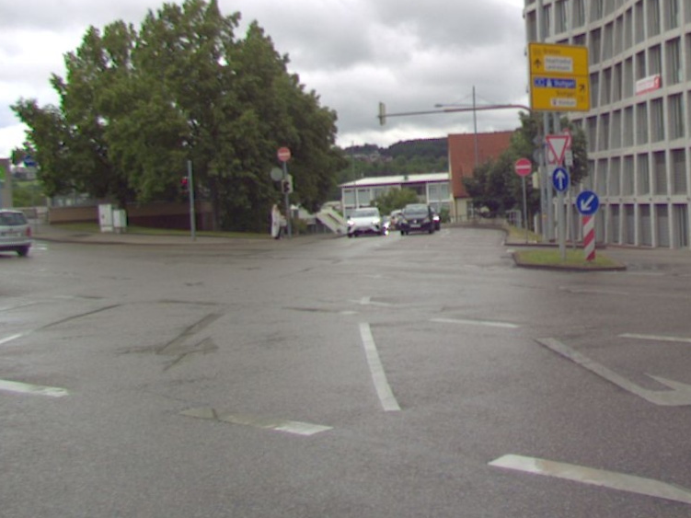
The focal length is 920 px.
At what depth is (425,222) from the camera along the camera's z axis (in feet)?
154

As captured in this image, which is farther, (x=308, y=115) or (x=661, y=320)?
(x=308, y=115)

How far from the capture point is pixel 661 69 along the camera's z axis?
195 ft

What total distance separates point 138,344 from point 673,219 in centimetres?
5410

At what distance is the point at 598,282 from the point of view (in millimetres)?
17456

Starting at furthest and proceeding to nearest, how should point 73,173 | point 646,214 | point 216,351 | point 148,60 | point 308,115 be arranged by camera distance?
point 646,214 → point 308,115 → point 73,173 → point 148,60 → point 216,351

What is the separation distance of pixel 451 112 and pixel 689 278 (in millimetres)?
20381

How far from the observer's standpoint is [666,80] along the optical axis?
194 ft

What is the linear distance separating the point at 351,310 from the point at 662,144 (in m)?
51.4

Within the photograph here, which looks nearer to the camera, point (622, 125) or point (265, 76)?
point (265, 76)

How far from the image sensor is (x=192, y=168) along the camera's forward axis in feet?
156

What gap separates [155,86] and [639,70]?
3623 centimetres

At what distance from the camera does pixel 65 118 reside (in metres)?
53.6

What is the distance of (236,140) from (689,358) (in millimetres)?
39675

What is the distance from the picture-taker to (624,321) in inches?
453

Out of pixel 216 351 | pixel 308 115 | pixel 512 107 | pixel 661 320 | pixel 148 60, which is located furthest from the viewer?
pixel 308 115

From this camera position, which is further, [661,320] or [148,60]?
[148,60]

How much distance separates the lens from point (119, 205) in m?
54.8

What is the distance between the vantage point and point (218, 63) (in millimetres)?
52357

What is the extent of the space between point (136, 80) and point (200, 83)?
2959 mm

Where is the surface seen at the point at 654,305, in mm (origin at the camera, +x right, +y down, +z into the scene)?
(4588, 699, 13124)

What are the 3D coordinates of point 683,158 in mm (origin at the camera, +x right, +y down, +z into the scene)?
(22543, -6481, 58428)

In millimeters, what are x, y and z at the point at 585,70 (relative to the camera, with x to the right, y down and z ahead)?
(6331, -4843, 23399)
